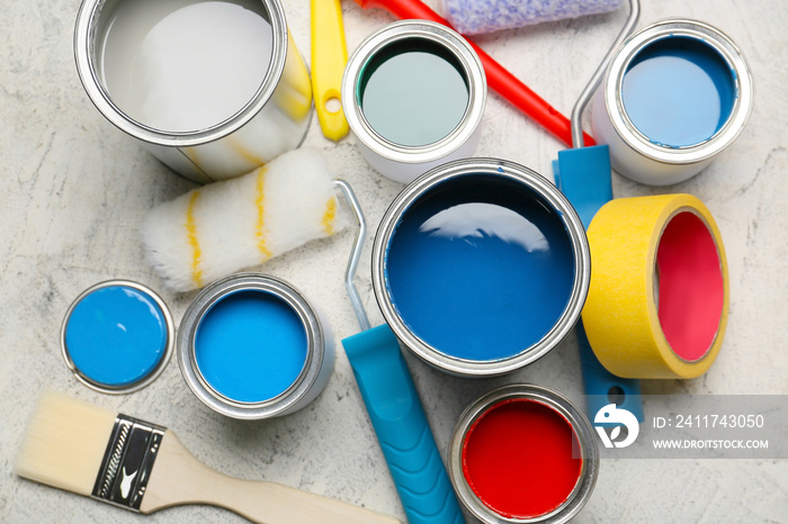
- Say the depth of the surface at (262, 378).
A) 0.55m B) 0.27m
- A)
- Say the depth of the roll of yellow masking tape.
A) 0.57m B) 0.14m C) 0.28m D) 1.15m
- A)
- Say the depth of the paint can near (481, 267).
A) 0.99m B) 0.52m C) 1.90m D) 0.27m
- B)
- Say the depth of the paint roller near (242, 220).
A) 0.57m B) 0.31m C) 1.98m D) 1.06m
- A)
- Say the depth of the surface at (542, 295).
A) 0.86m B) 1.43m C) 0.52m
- C)
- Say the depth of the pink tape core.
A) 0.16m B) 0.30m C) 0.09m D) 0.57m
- D)
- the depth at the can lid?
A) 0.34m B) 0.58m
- B)
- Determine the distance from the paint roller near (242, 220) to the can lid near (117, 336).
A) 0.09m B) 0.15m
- A)
